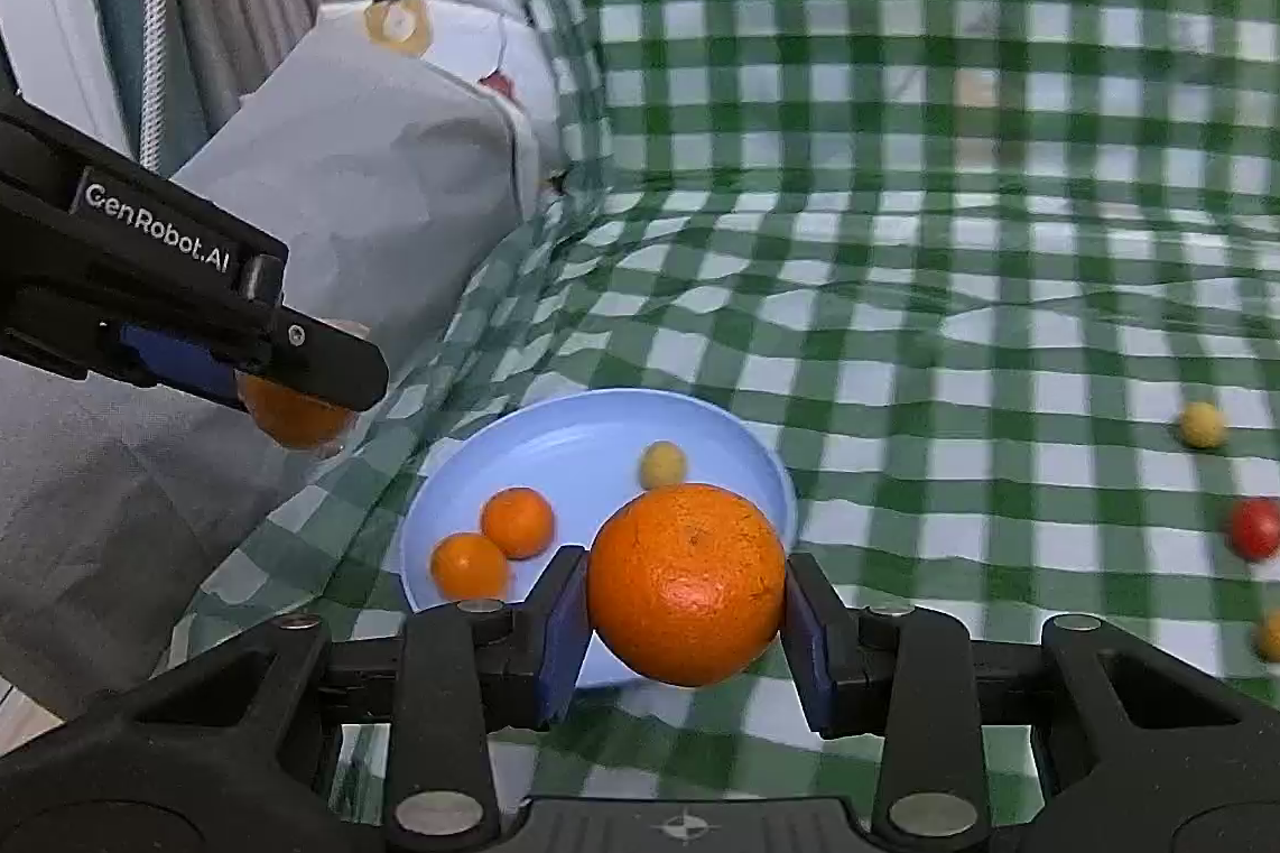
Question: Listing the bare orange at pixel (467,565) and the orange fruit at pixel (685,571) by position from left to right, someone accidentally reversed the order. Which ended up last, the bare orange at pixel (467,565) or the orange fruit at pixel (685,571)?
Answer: The bare orange.

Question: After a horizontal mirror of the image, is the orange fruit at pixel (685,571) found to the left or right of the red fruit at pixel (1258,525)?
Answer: Right.

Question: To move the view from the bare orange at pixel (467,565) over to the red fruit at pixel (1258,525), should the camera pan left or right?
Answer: Right.

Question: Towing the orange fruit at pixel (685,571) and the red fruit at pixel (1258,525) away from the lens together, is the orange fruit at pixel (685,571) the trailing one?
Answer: Yes.

